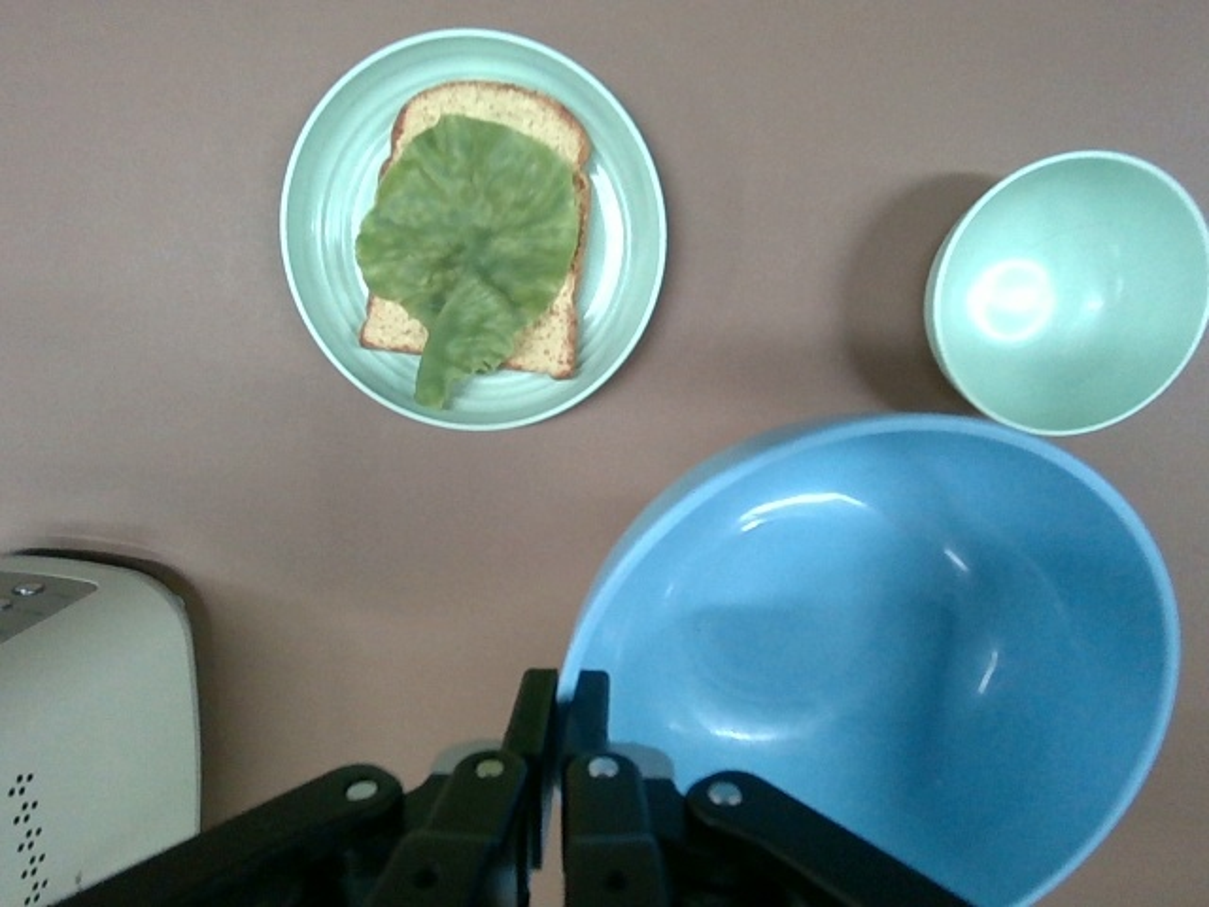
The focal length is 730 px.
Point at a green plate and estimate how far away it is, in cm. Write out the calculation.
Location: (342, 146)
Endpoints: (282, 229), (665, 229)
Size in pixels = 665 − 282 = 383 px
True size ≈ 19.9 cm
Depth = focal length × true size / size in pixels = 730 × 19.9 / 383 = 37.9 cm
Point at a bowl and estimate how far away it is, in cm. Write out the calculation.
Location: (1068, 284)
Endpoints: (1067, 154), (1067, 433)
Size in pixels = 433 − 154 = 279 px
True size ≈ 13.6 cm
Depth = focal length × true size / size in pixels = 730 × 13.6 / 279 = 35.6 cm
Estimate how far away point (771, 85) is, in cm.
38.3
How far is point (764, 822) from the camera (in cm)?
10.3
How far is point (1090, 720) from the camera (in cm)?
16.4
